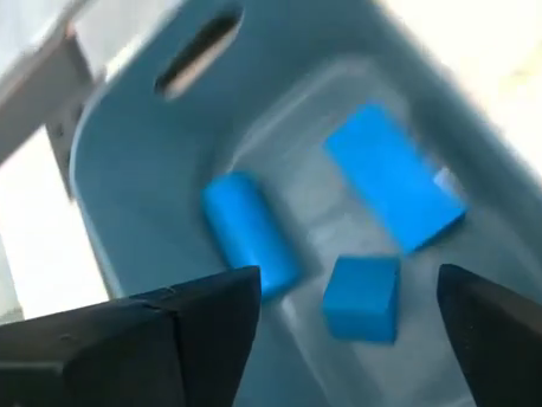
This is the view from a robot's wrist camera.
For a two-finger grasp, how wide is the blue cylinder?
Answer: 0.031 metres.
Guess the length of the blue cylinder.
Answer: 0.069 metres.
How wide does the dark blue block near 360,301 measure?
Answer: 0.035 metres.
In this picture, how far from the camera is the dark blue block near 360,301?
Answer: 0.179 metres.
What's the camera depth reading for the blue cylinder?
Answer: 0.197 metres.
